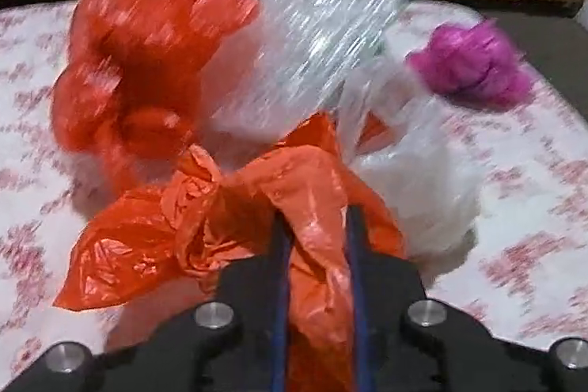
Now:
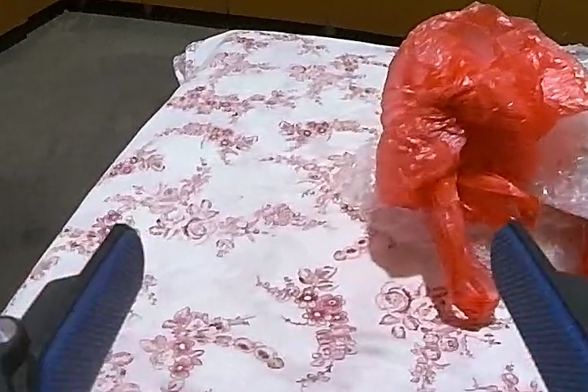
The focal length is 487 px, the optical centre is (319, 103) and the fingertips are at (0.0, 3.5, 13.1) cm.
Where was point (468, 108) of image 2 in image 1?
[115, 47]
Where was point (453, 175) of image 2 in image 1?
[112, 115]
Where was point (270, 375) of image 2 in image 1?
out of view
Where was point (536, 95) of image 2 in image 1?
[188, 21]
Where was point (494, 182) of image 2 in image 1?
[155, 116]
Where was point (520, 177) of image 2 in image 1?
[187, 107]
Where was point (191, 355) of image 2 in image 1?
out of view
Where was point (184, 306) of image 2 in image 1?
out of view
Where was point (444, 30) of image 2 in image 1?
out of view
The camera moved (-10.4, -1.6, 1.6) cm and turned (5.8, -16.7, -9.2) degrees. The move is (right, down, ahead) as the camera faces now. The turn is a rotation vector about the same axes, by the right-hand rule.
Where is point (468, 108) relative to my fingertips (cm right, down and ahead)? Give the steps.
In image 1: (115, 47)
Lens distortion: too large to triangulate
Depth ≈ 23.8 cm
Right of the camera ≈ 7.5 cm
Down from the camera ≈ 0.3 cm
From the fingertips = (right, down, depth) - fingertips = (7.5, 0.3, 23.8) - (0.0, 3.5, 13.1) = (7.5, -3.2, 10.7) cm
Is that point where the fingertips would close? no
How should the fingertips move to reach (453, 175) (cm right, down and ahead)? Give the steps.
In image 1: (112, 115)
Lens distortion: too large to triangulate
Depth ≈ 23.5 cm
Right of the camera ≈ 6.7 cm
Down from the camera ≈ 3.6 cm
From the fingertips = (right, down, depth) - fingertips = (6.7, 3.6, 23.5) - (0.0, 3.5, 13.1) = (6.7, 0.1, 10.4) cm
Is that point where the fingertips would close? no
